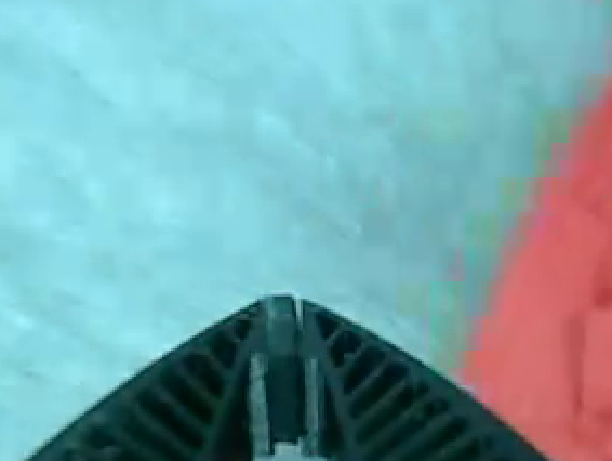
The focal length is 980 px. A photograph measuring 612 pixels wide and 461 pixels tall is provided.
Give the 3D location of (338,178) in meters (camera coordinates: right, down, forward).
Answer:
(0.006, -0.010, 0.180)

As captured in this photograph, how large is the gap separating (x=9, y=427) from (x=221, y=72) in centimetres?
7.1

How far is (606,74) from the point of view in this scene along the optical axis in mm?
189

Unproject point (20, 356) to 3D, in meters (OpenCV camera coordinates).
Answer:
(-0.049, 0.021, 0.172)

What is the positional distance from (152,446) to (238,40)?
0.089 metres

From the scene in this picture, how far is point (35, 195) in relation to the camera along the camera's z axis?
169mm

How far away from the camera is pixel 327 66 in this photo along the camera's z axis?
176mm

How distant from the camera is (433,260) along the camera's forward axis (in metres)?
0.187

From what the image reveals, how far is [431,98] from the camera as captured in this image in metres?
0.182

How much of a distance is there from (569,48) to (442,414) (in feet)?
0.341

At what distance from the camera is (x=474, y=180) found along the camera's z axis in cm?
18.6

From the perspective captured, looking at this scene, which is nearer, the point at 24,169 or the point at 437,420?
the point at 437,420

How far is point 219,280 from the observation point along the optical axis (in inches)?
7.00

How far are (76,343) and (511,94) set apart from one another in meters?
0.092

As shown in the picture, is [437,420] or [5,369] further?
[5,369]

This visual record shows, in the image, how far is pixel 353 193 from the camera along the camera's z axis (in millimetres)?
181

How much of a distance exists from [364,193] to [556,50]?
0.047 metres

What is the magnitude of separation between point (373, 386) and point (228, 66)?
7.9cm

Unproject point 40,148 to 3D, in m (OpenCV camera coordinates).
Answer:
(-0.045, -0.014, 0.168)

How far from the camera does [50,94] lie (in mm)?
167
